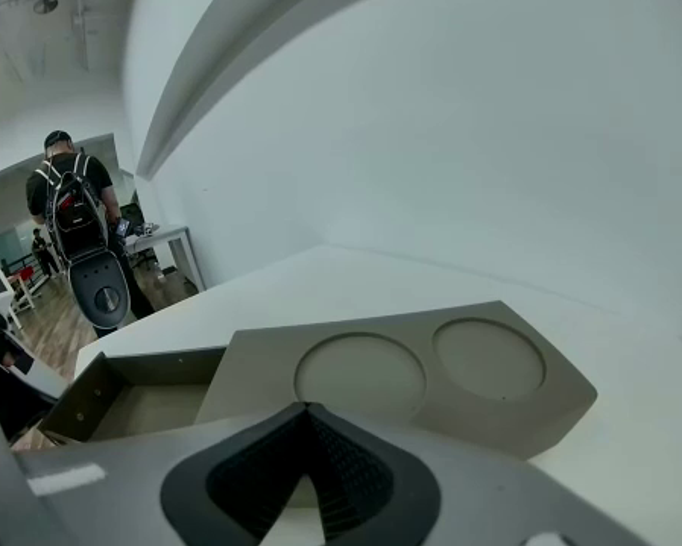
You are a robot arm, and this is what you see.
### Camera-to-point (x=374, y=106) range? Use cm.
approximately 41.6cm

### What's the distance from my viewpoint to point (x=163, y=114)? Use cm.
approximately 99.2cm

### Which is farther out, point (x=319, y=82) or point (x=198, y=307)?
point (x=319, y=82)

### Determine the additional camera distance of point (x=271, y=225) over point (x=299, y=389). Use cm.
approximately 66.1cm

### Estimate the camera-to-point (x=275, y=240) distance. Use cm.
approximately 80.9cm

